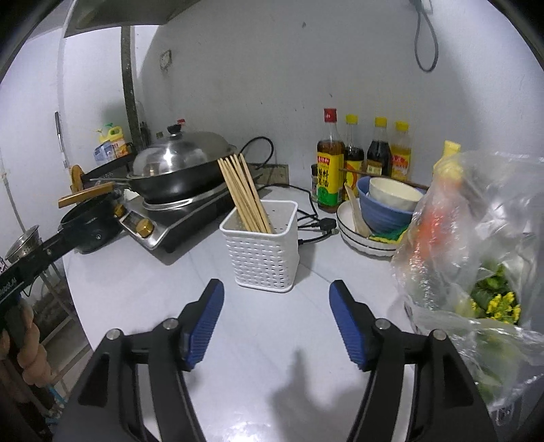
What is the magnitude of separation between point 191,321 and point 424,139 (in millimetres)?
597

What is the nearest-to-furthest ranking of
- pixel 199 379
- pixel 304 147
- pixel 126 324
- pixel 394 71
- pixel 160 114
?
pixel 199 379, pixel 126 324, pixel 394 71, pixel 304 147, pixel 160 114

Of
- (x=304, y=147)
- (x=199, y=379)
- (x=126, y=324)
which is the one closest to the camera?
(x=199, y=379)

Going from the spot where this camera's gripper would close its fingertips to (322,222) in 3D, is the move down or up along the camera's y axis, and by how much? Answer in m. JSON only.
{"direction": "up", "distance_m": 0.046}

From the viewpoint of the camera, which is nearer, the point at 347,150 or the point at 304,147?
the point at 347,150

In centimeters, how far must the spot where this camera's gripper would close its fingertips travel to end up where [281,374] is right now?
16.9

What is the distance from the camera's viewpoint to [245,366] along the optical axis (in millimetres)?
226

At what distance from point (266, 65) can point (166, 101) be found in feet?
1.942

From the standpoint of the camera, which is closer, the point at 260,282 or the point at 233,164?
the point at 260,282

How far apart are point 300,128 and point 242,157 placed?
0.299 metres

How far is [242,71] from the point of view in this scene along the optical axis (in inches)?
21.76

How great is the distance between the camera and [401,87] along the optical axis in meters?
0.364

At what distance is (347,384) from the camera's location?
0.620 ft

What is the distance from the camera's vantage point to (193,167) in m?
0.421

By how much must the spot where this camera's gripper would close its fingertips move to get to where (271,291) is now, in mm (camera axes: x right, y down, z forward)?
(-7, 69, 205)

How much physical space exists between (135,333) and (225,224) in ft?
0.816

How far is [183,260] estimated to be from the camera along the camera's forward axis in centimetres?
41.9

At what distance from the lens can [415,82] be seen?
0.335 m

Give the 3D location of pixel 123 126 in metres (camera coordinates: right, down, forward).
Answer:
(-0.910, -0.607, 0.901)

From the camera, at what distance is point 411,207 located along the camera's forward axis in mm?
306

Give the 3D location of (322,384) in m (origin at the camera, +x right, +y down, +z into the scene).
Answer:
(0.057, 0.190, 0.196)

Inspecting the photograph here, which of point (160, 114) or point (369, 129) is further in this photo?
point (160, 114)

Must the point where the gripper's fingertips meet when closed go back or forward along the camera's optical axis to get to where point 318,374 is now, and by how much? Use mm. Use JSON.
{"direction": "forward", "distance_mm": 78}

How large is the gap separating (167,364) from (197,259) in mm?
390

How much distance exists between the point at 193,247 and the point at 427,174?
2.075 ft

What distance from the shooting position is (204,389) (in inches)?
7.63

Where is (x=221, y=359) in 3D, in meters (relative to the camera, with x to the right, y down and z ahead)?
(-0.072, 0.178, 0.235)
